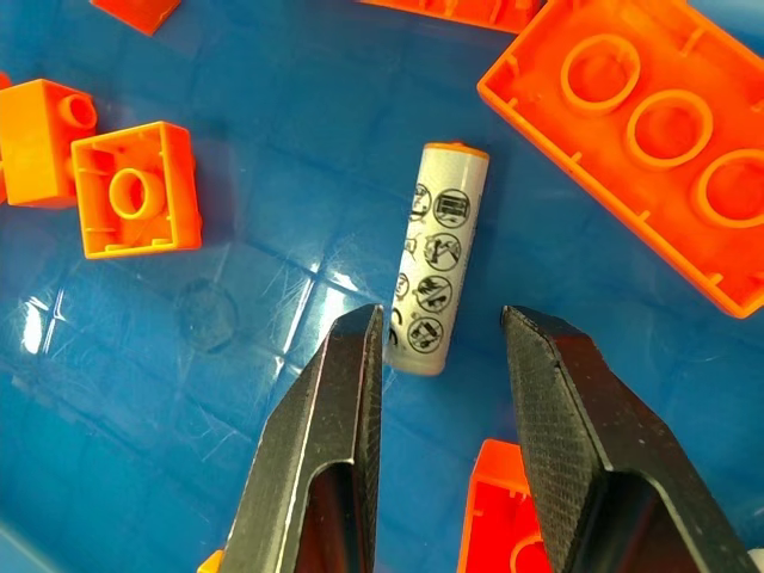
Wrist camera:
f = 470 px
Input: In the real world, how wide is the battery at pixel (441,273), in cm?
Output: I'd put it at 1.5 cm.
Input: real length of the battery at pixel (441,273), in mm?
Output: Maybe 50 mm.
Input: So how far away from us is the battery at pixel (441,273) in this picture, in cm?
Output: Roughly 10.2 cm.
